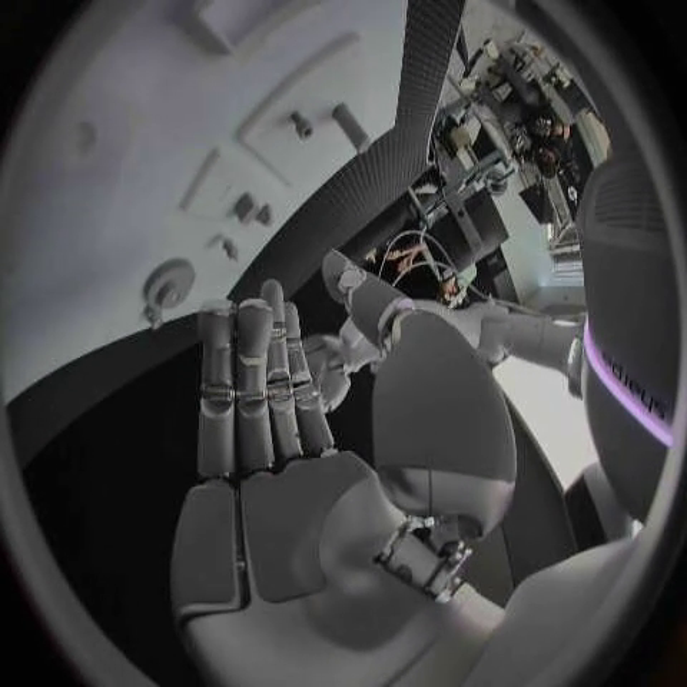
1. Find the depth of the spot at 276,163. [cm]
15.0
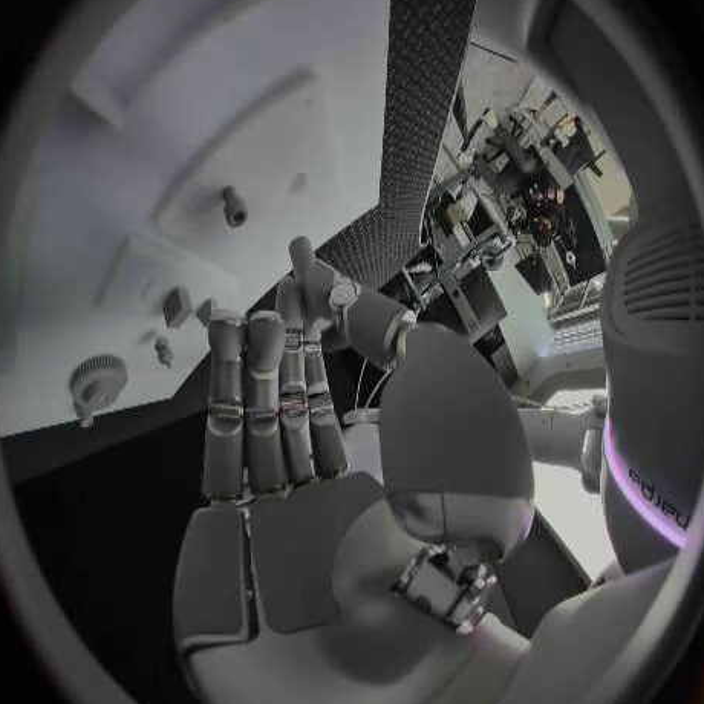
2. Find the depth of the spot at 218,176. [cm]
8.4
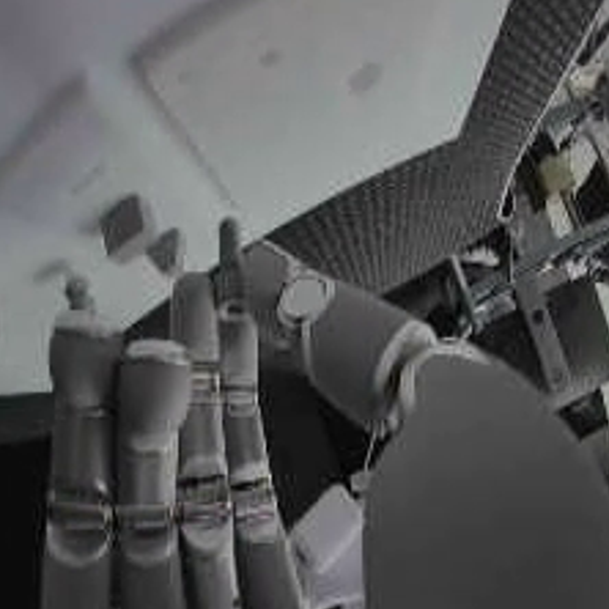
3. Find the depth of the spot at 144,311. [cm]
27.3
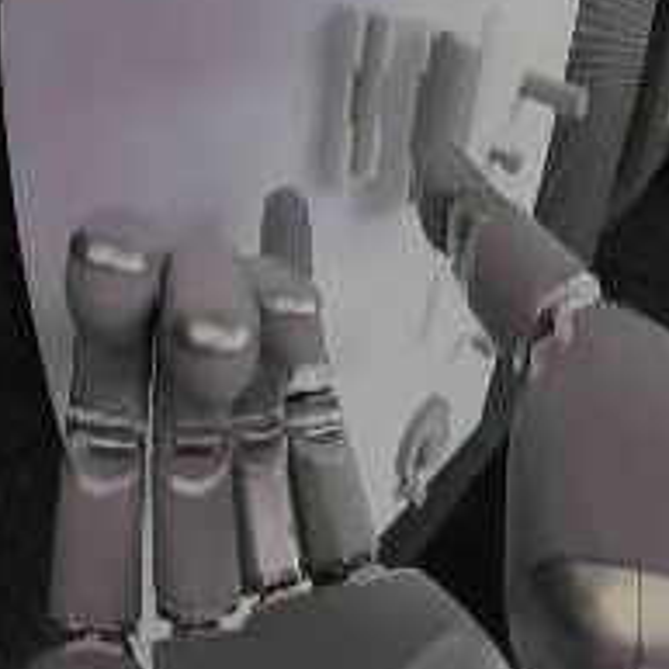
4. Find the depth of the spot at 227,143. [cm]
14.2
